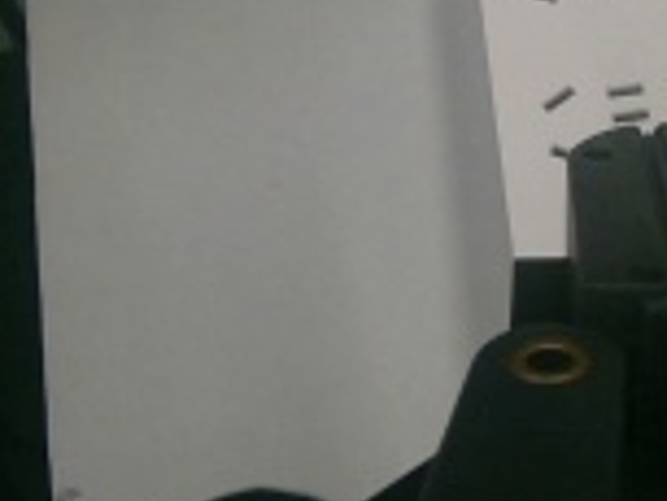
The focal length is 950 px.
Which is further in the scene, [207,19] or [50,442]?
[207,19]

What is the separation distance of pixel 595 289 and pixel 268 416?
0.151 metres

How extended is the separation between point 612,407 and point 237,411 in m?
0.162

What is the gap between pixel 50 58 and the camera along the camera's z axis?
0.891 feet

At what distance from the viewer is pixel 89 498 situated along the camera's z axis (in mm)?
221

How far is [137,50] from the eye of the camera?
267mm

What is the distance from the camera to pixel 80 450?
0.226 meters

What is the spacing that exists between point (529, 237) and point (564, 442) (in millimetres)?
128

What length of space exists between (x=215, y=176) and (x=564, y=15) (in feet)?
0.312

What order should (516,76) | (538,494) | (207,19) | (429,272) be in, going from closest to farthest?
(538,494)
(516,76)
(429,272)
(207,19)

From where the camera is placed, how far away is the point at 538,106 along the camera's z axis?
0.197 m

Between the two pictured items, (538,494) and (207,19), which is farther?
(207,19)

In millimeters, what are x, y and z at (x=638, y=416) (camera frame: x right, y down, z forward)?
(24, 13, 74)

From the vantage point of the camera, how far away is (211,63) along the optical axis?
0.852 feet

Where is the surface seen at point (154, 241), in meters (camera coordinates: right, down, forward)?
(-0.041, -0.003, 0.242)

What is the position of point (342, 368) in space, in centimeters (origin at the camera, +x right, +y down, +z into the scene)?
(0.3, 2.6, 21.8)

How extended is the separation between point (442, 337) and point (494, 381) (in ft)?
0.486

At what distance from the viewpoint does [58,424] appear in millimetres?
229

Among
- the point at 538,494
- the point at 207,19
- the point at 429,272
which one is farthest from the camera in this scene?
the point at 207,19

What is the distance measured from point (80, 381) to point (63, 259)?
0.103ft

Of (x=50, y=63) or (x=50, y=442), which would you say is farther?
(x=50, y=63)

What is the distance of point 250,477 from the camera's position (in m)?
0.214

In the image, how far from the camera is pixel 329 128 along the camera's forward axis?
24.4cm
